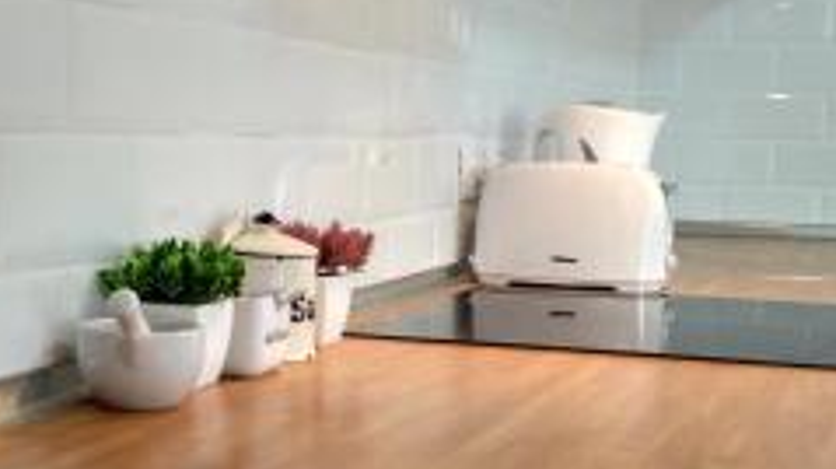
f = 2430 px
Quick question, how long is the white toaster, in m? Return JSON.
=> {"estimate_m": 0.24}
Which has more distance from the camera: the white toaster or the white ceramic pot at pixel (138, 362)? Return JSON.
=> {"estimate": "white toaster"}
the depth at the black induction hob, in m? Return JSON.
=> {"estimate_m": 2.70}
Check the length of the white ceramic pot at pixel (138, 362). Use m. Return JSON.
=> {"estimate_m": 0.11}
